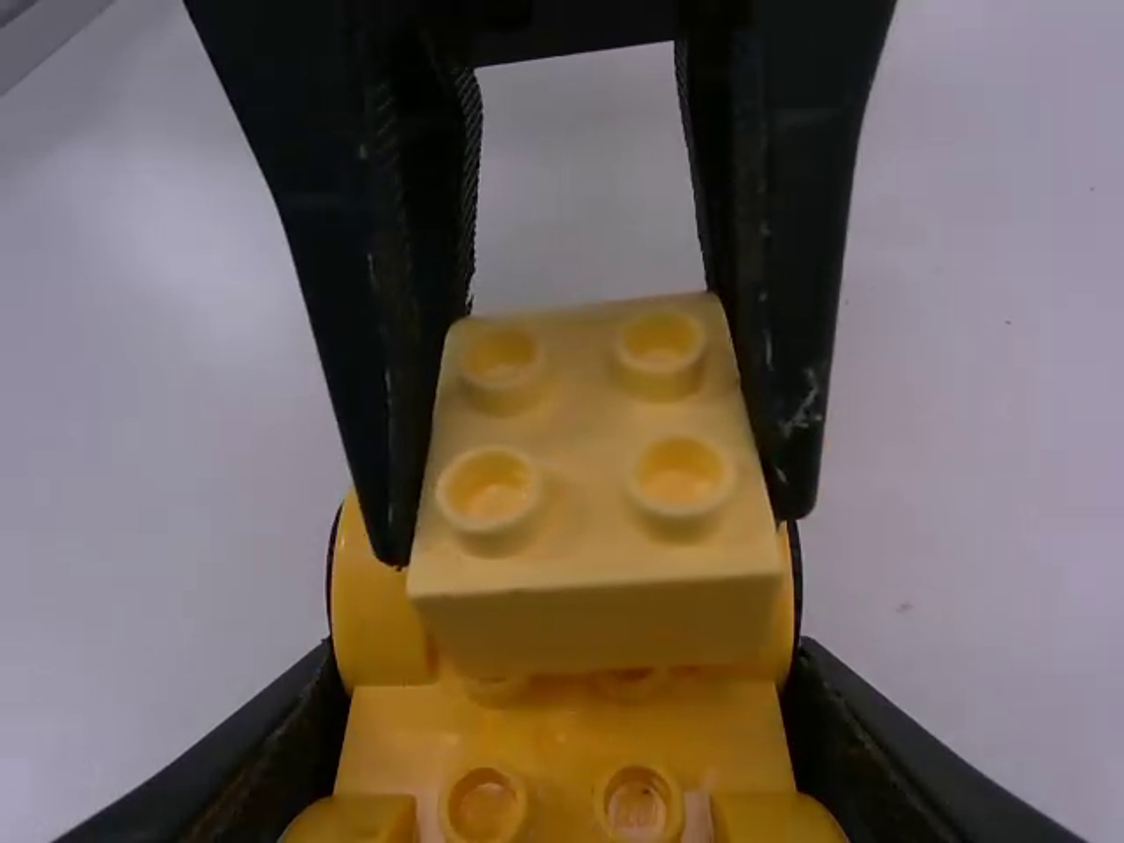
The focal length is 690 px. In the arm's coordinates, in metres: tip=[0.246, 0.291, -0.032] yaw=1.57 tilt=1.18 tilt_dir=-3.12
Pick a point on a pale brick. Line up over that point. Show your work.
Pale brick: at (587, 475)
Spot straight below the gripper: (569, 682)
Error right in the image ≈ 0.003 m
Error up in the image ≈ 0.004 m
Image right, in the arm's axes = (cos(yaw), sin(yaw)) = (cos(1.57), sin(1.57)) = (0.001, 1.000)
Image up, in the arm's axes = (-sin(yaw), cos(yaw)) = (-1.000, 0.001)
Move = error right × image right + error up × image up = 0.003 × (0.001, 1.000) + 0.004 × (-1.000, 0.001) = (-0.004, 0.003) m
Target = tip + move = (0.246, 0.291) + (-0.004, 0.003) = (0.242, 0.294) m
Length of the move = √((-0.004)² + 0.003²) = 0.005 m
Lined up to begin with (within 0.02 m)? 0.005 < 0.02, so yes
